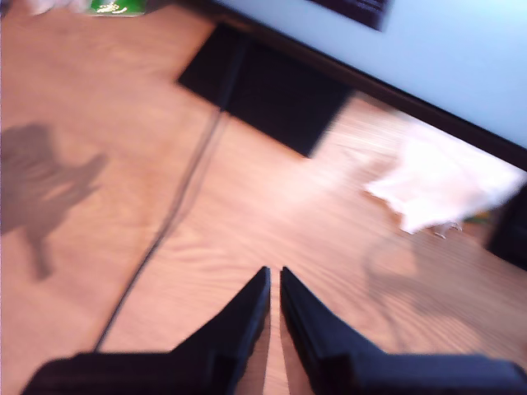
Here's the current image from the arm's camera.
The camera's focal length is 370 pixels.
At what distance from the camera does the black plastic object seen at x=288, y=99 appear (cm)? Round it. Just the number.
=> 41
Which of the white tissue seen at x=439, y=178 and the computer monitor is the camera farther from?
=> white tissue
